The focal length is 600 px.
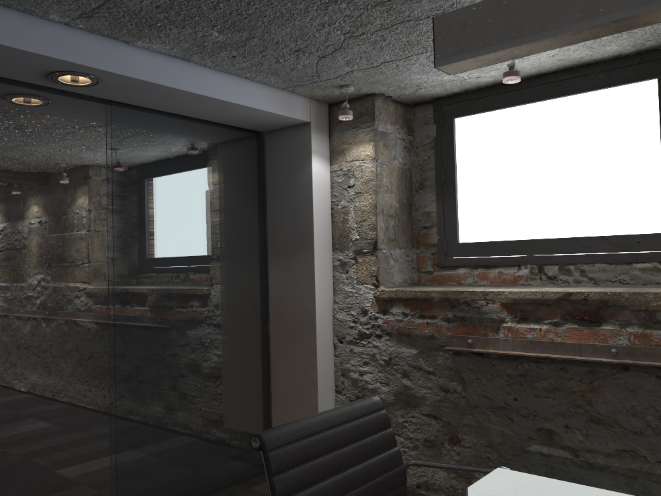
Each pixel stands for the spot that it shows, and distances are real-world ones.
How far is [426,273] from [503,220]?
0.55 m

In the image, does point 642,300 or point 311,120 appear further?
point 311,120

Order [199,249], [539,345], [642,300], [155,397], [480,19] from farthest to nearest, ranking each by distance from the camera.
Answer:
[199,249] → [155,397] → [539,345] → [642,300] → [480,19]

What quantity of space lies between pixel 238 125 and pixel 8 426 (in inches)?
74.0

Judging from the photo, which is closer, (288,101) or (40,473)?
(40,473)

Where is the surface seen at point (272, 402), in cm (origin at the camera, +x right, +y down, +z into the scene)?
(-34, 91, 353)

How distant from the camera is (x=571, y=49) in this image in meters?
2.68

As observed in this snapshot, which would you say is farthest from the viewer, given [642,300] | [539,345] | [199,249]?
[199,249]

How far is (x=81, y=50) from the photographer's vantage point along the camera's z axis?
231 cm

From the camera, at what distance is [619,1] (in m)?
1.05

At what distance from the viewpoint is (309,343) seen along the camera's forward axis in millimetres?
3346

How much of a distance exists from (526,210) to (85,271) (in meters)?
2.20

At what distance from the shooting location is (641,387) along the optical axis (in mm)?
2405

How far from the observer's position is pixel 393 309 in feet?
10.3

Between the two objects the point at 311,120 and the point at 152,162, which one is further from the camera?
the point at 311,120

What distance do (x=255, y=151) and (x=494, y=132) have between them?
1.37 meters

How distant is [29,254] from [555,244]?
2.45 meters

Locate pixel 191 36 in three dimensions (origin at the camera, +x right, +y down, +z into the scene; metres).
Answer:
(-0.56, -0.86, 2.41)

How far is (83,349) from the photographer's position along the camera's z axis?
270cm

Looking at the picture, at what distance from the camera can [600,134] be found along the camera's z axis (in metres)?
2.88

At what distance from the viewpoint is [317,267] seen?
334cm

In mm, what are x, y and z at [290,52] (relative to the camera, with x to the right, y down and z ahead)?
(-177, -863, 2629)

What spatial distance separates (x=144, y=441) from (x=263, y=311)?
989 millimetres
